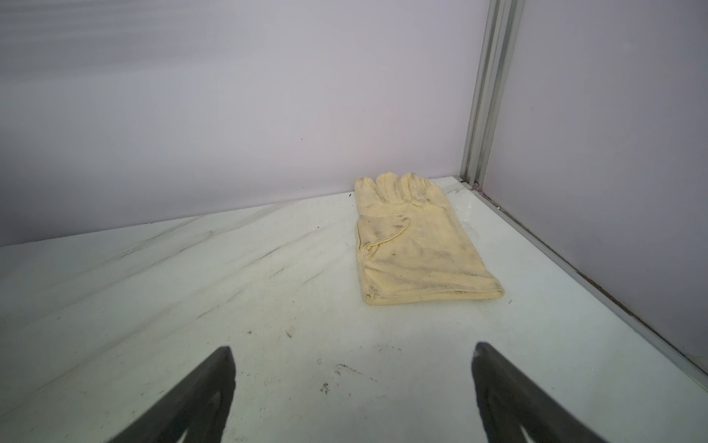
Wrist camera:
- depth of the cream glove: 272 mm.
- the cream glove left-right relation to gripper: Right.
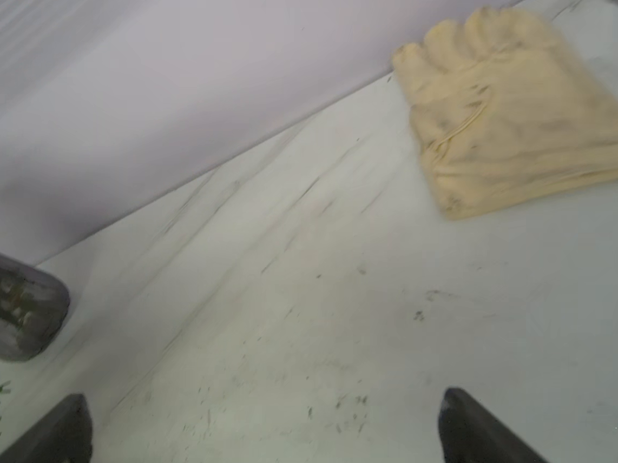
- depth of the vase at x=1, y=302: 410 mm.
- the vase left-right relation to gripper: Left.
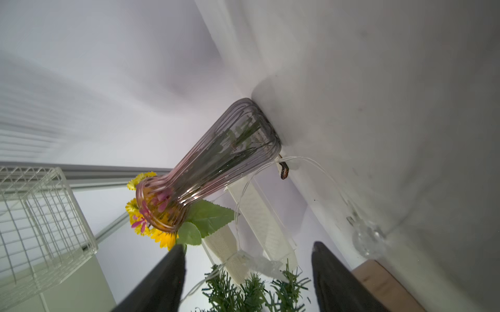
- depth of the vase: 248 mm.
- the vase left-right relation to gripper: Left.
